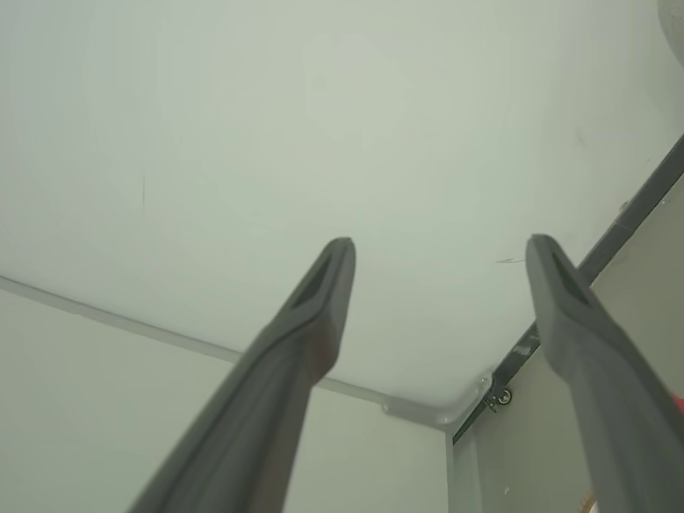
Query: From the viewpoint of this shot, is the spot at pixel (x=329, y=71) under 1 meter away?
Result: yes
Query: Please compute the straight-line distance between the spot at pixel (x=553, y=92) and the spot at pixel (x=627, y=180). (in m) No need to be exact.
Result: 0.21 meters
Query: Of the two, the spot at pixel (x=540, y=32) and the spot at pixel (x=406, y=380), which is closest to the camera?
Result: the spot at pixel (x=540, y=32)
Query: Estimate the camera's range to the spot at pixel (x=65, y=211). (in m) No need to be exact.
Result: 0.90 meters
Query: Which is the more distant of the spot at pixel (x=398, y=377) and the spot at pixel (x=627, y=180)?
Result: the spot at pixel (x=398, y=377)
Query: Need depth of the spot at pixel (x=553, y=92) from the camera. (in m) No need to be exact.
Result: 0.61 meters
